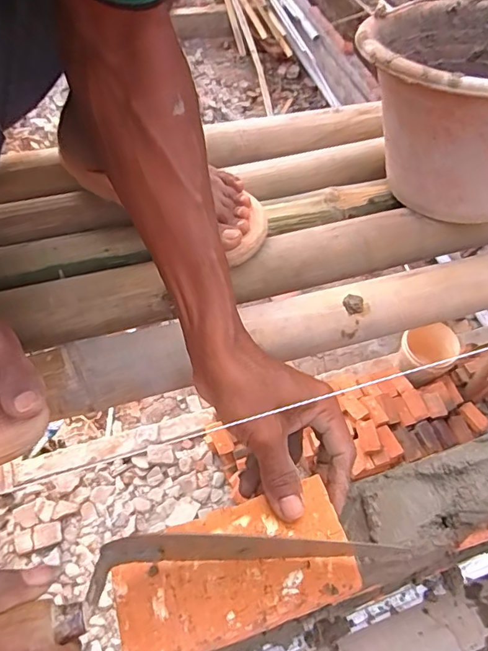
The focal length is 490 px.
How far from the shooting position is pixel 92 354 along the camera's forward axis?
17.26 inches

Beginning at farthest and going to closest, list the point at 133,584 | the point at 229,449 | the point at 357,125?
the point at 229,449
the point at 357,125
the point at 133,584

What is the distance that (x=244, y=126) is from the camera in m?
0.630

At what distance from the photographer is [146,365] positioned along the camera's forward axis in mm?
444

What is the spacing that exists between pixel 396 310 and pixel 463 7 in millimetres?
356

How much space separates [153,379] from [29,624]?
217 mm

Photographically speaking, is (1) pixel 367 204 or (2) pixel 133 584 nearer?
(2) pixel 133 584

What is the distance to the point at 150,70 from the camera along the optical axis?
335 millimetres

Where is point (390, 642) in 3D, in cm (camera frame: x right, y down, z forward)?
(60.2, 129.7, 192.4)

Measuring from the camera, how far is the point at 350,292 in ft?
1.556

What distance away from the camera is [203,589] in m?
0.319

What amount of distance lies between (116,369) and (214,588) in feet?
0.658

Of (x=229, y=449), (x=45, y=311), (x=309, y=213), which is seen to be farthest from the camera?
(x=229, y=449)

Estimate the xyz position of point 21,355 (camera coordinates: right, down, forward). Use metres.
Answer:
(-0.174, 0.025, 0.405)

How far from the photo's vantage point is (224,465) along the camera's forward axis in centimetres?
238.3

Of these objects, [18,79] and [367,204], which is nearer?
[18,79]

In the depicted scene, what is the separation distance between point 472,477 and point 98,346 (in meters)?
0.338

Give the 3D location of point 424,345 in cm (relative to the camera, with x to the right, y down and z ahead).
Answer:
(95.0, 10.7, 249.8)

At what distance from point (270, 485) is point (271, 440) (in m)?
0.034

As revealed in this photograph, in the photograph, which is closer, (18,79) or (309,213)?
(18,79)

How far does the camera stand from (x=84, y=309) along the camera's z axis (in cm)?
48.3

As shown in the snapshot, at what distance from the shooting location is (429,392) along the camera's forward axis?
2315 mm

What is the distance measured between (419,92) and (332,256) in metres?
0.171
